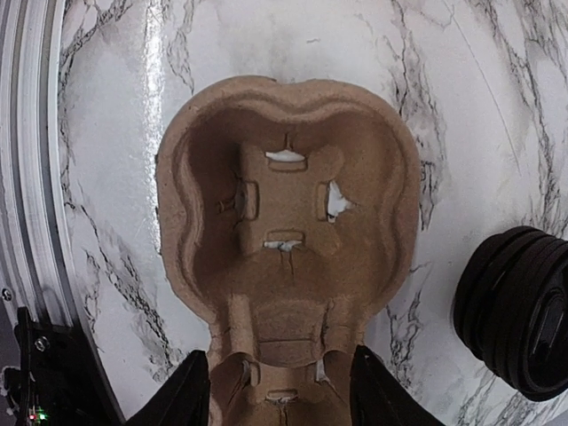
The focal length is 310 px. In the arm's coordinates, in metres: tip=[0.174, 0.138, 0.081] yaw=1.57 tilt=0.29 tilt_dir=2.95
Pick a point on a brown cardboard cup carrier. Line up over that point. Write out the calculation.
Brown cardboard cup carrier: at (287, 314)
Where the gripper would land: (275, 322)
Gap right in the picture ≈ 0.005 m
Gap up in the picture ≈ 0.003 m
Picture right, in the arm's axes = (cos(yaw), sin(yaw)) = (cos(1.57), sin(1.57)) = (0.001, 1.000)
Picture up, in the arm's axes = (-sin(yaw), cos(yaw)) = (-1.000, 0.001)
Move = gap right × picture right + gap up × picture up = 0.005 × (0.001, 1.000) + 0.003 × (-1.000, 0.001) = (-0.003, 0.005) m
Target = tip + move = (0.174, 0.138) + (-0.003, 0.005) = (0.171, 0.143) m
Length of the move = √((-0.003)² + 0.005²) = 0.006 m
Lined up before moving (within 0.02 m)? 0.006 < 0.02, so yes
